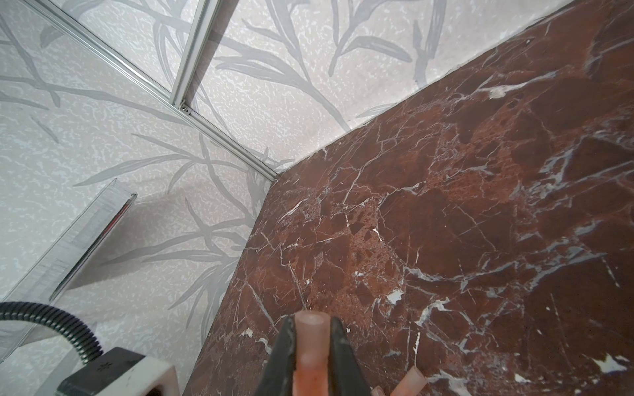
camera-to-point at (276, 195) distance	73.9 centimeters
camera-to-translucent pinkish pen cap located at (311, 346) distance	7.5 centimeters
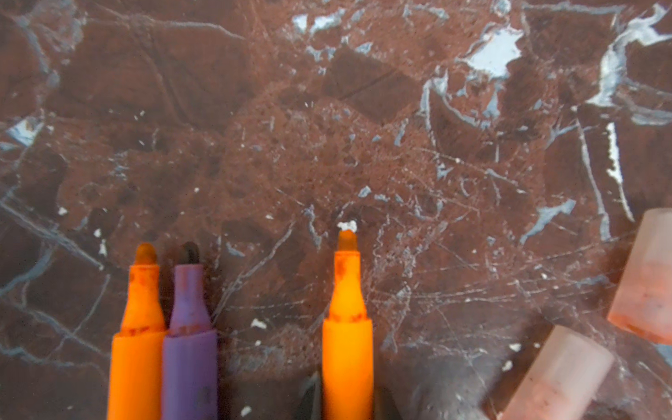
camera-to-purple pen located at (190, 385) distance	8.8 centimeters
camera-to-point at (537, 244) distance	9.9 centimeters
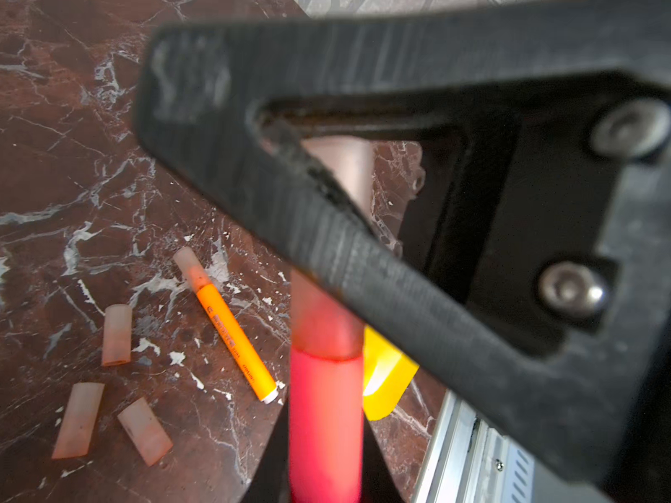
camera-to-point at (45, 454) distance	15.4 centimeters
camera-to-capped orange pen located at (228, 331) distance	21.9 centimeters
